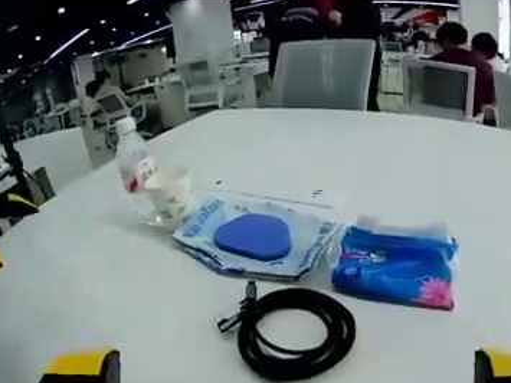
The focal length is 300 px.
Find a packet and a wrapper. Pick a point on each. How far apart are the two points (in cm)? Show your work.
Packet: at (256, 236), depth ~ 39.7 cm
Wrapper: at (393, 267), depth ~ 30.4 cm
Difference in the image plane ~ 15.5 cm
Depth difference = 39.7 - 30.4 = 9.3 cm
Distance = sqrt(difference in the image plane**2 + depth difference**2) = sqrt(15.5**2 + 9.3**2) = 18.1 cm
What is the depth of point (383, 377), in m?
0.231
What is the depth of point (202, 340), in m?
0.283
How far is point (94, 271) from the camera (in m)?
0.385
